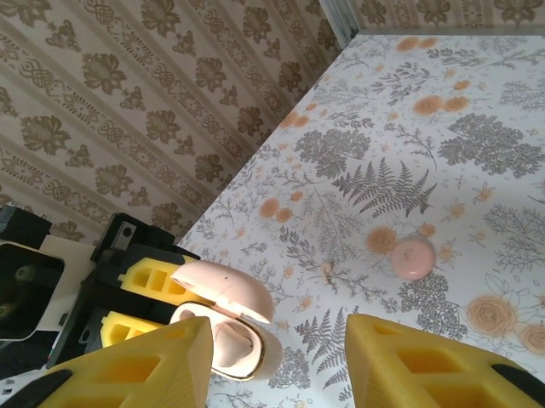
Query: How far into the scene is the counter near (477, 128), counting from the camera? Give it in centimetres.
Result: Looking through the camera, the counter near (477, 128) is about 45.0 centimetres away.
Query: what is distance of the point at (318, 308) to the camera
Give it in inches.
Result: The point at (318, 308) has a depth from the camera of 17.1 inches.
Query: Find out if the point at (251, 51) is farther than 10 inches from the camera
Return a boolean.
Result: True
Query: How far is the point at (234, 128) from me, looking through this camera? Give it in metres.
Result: Seen from the camera, the point at (234, 128) lies at a depth of 0.742 metres.
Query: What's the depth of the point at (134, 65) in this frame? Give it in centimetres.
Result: The camera sees the point at (134, 65) at a depth of 58.3 centimetres.
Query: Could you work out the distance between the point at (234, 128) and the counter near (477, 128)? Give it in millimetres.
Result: A string stretched from the point at (234, 128) to the counter near (477, 128) would measure 473 millimetres.
